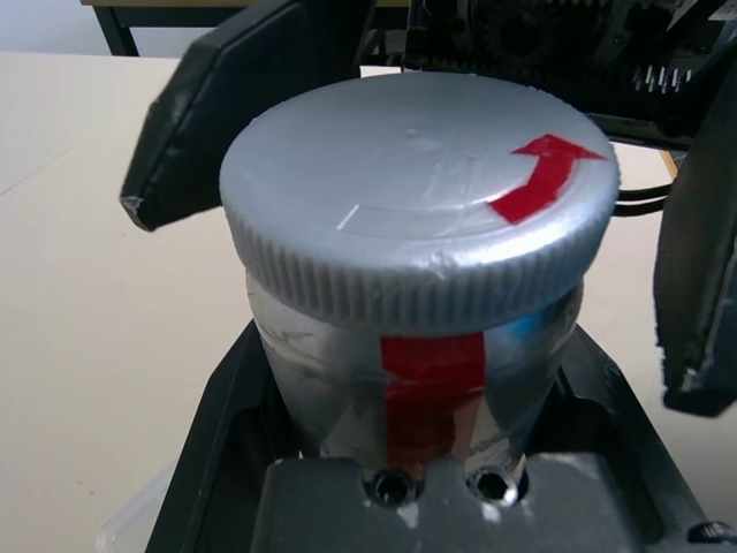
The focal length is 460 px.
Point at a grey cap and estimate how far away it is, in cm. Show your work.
Location: (428, 204)
Edges: (223, 203), (613, 203)
Apparent size = 613 − 223 = 390 px
Physical size ≈ 5.4 cm
Distance = focal length × physical size / apparent size = 460 × 5.4 / 390 = 6.4 cm
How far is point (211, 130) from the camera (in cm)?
8.7
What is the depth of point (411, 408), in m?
0.069
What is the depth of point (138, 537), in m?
0.199
